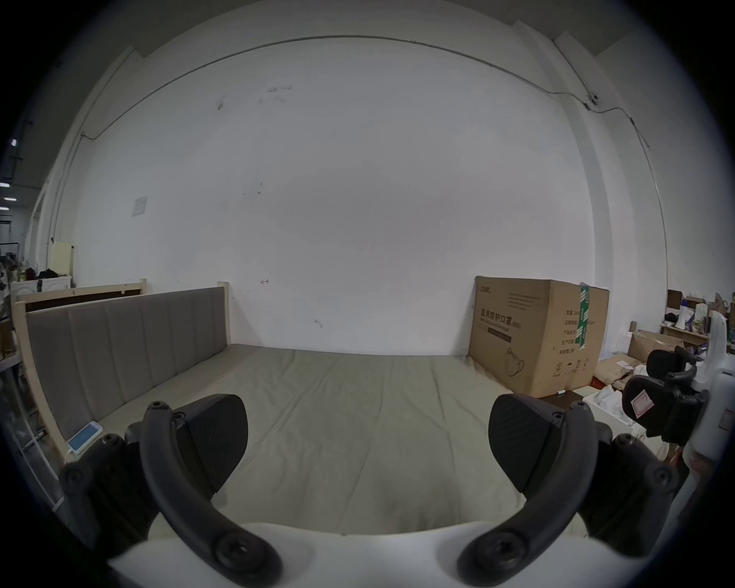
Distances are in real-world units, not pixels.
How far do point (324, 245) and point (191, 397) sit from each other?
3.219 feet

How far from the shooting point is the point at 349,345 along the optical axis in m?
1.233

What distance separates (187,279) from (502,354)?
1.938m

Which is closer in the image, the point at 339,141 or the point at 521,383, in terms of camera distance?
the point at 521,383

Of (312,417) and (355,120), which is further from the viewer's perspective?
(355,120)

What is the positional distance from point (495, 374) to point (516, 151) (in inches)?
62.15

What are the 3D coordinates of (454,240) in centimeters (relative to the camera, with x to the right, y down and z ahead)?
(51.5, -32.7, 120.8)

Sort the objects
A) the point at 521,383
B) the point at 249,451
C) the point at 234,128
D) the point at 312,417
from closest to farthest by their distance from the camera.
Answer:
the point at 249,451 → the point at 312,417 → the point at 521,383 → the point at 234,128

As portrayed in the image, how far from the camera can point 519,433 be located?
0.057m

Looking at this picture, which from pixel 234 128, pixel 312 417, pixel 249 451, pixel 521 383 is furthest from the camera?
pixel 234 128

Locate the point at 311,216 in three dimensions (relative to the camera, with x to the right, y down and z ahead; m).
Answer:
(-0.323, -0.447, 1.162)

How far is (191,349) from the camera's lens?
789mm

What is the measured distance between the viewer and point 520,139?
1143 millimetres

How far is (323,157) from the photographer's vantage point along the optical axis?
44.62 inches

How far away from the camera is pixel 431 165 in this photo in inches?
45.78

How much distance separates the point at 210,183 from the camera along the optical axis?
110.4 cm

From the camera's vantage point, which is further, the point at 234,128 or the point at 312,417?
the point at 234,128

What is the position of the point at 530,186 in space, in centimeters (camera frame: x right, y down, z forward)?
(119.8, -80.0, 118.2)

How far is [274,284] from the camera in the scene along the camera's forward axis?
46.68 inches

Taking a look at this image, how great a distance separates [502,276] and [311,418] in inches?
52.05

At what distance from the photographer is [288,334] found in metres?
1.213

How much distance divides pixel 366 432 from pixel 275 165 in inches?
56.88

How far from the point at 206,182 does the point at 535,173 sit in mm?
2410
